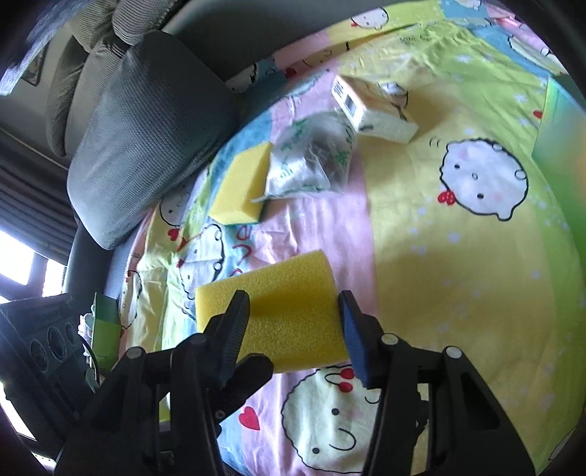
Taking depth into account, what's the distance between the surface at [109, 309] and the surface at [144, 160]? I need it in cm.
39.9 centimetres.
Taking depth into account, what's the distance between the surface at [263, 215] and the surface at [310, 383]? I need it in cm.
17.0 centimetres.
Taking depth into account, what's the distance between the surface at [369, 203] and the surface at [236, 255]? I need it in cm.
14.7 centimetres.
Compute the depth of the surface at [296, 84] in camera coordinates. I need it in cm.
35.4 centimetres.
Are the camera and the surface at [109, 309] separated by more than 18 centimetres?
Yep.
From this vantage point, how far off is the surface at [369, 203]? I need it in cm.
16.8 centimetres.
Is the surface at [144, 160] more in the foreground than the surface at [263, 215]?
Nope.
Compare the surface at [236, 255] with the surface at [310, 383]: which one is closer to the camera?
The surface at [310, 383].
